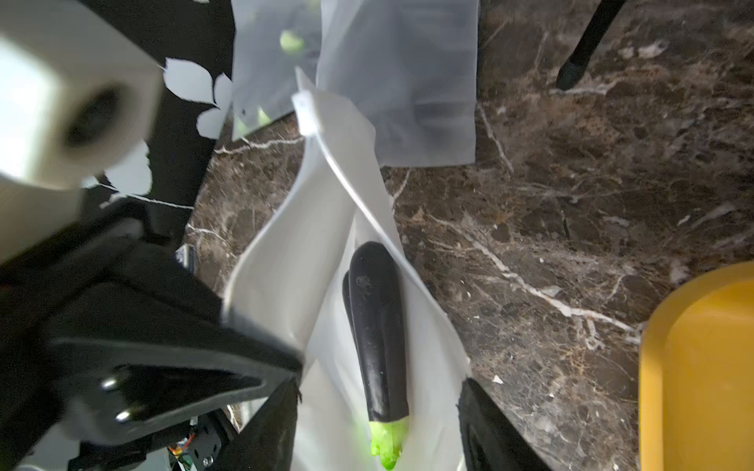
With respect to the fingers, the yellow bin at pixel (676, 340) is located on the right.
